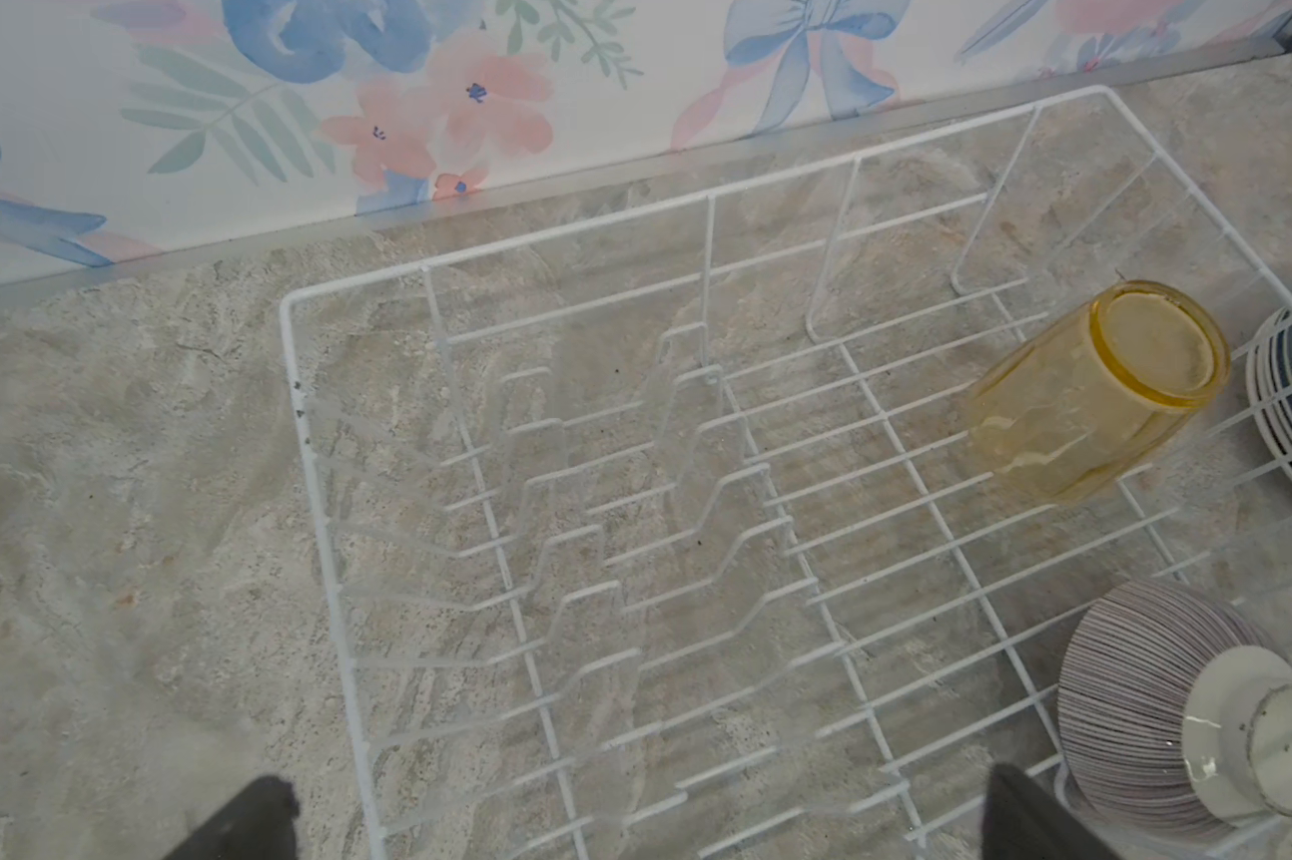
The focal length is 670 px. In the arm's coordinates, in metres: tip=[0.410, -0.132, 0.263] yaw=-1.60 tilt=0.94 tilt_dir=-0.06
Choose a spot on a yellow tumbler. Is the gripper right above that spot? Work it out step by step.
Yellow tumbler: at (1093, 391)
Going straight down, the gripper lands at: (597, 804)
Error right in the image ≈ 0.225 m
Error up in the image ≈ 0.156 m
Image right, in the arm's axes = (cos(yaw), sin(yaw)) = (cos(-1.60), sin(-1.60)) = (-0.029, -1.000)
Image up, in the arm's axes = (-sin(yaw), cos(yaw)) = (1.000, -0.029)
Move = error right * image right + error up * image up = 0.225 * (-0.029, -1.000) + 0.156 * (1.000, -0.029) = (0.149, -0.230) m
Target = tip + move = (0.410, -0.132) + (0.149, -0.230) = (0.559, -0.362) m
Distance to move = sqrt(0.149^2 + (-0.230)^2) = 0.274 m
Lined up (within 0.02 m)? 0.274 >= 0.02, so no
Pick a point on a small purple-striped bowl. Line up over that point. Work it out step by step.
Small purple-striped bowl: at (1176, 702)
Going straight down, the gripper lands at: (597, 804)
Error right in the image ≈ 0.242 m
Error up in the image ≈ 0.034 m
Image right, in the arm's axes = (cos(yaw), sin(yaw)) = (cos(-1.60), sin(-1.60)) = (-0.029, -1.000)
Image up, in the arm's axes = (-sin(yaw), cos(yaw)) = (1.000, -0.029)
Move = error right * image right + error up * image up = 0.242 * (-0.029, -1.000) + 0.034 * (1.000, -0.029) = (0.027, -0.243) m
Target = tip + move = (0.410, -0.132) + (0.027, -0.243) = (0.437, -0.375) m
Distance to move = sqrt(0.027^2 + (-0.243)^2) = 0.244 m
Lined up to begin with (within 0.02 m)? 0.244 >= 0.02, so no
